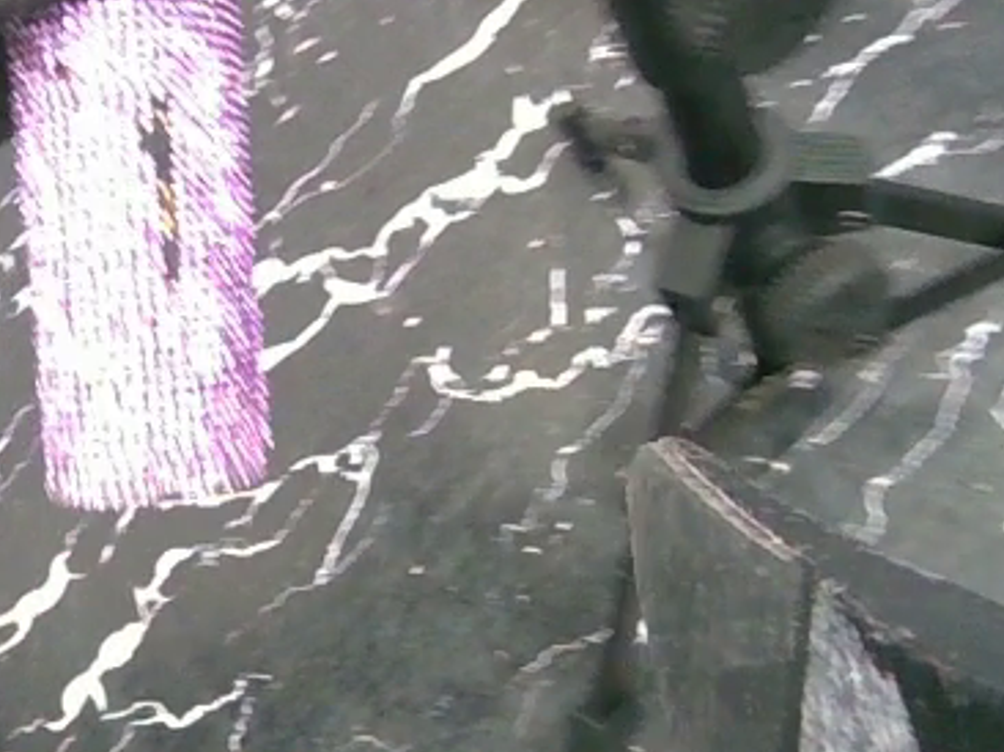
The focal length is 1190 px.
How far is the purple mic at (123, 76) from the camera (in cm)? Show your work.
Actual span ≈ 3.6 cm
Opposite edges: (14, 84), (244, 69)
Span in the image = √((244 - 14)² + (84 - 69)²) = 230 px
Distance = focal length · actual span / span in the image = 1190 · 3.6 / 230 = 18.6 cm
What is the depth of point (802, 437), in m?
0.264
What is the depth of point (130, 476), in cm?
18.7
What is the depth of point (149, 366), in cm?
18.6
